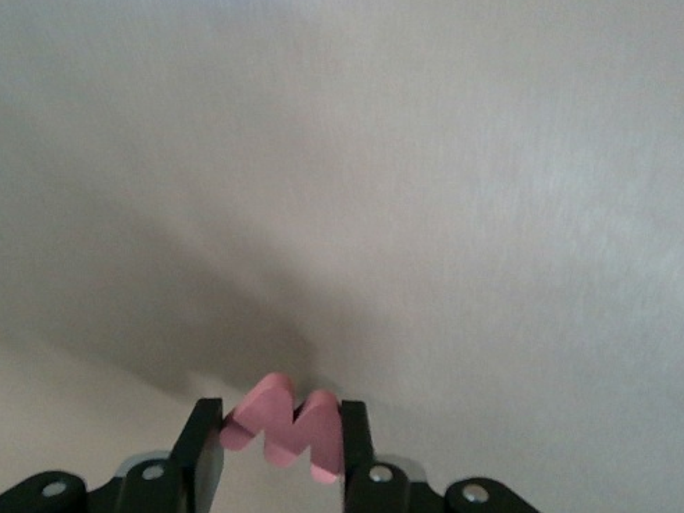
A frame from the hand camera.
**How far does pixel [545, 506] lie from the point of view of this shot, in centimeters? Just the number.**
19.0

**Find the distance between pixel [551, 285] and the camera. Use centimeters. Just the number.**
16.9

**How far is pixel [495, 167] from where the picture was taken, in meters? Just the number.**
0.160

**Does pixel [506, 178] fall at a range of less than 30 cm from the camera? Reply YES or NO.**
YES

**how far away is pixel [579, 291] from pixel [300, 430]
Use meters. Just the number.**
0.095

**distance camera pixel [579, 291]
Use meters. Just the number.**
0.170

